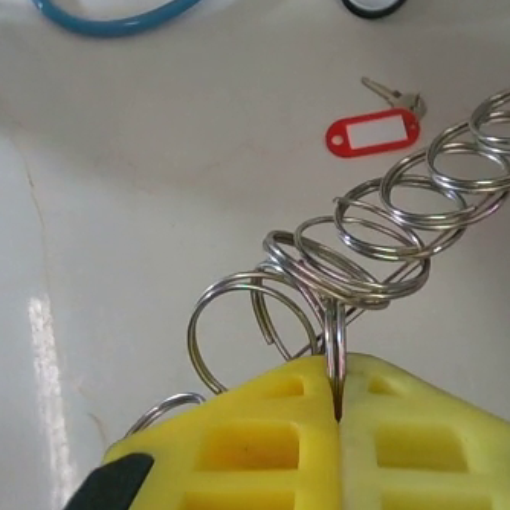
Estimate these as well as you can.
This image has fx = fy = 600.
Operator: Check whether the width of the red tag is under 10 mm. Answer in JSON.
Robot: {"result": false}
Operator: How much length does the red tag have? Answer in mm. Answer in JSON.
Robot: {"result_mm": 48}
